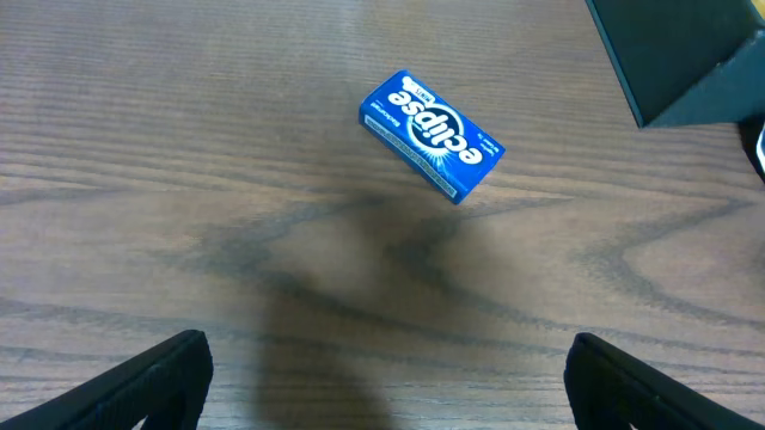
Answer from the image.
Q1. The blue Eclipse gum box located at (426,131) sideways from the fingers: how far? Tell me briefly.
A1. From here, 22 mm to the right.

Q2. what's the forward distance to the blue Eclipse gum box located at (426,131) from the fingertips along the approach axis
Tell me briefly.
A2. 137 mm forward.

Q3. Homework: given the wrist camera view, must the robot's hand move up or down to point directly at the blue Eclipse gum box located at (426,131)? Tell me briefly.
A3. Move up in the image.

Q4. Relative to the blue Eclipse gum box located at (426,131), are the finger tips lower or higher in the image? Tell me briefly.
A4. The finger tips are lower in the image.

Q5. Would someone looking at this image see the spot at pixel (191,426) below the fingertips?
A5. Yes.

